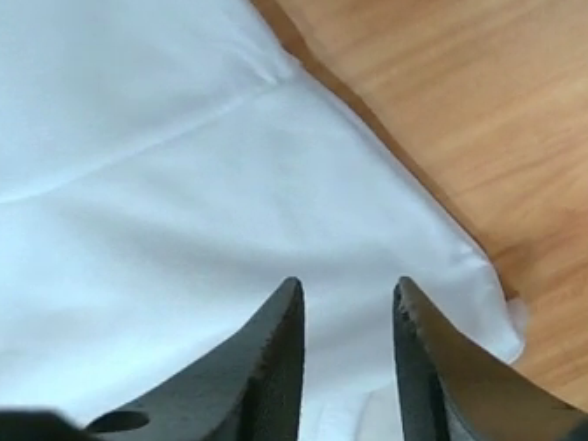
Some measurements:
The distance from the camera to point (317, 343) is 0.242 m.
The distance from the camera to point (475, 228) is 0.213 m.
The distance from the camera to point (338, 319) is 0.236 m.
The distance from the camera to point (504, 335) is 0.223 m.
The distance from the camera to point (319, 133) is 0.207 m.
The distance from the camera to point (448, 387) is 0.085 m.
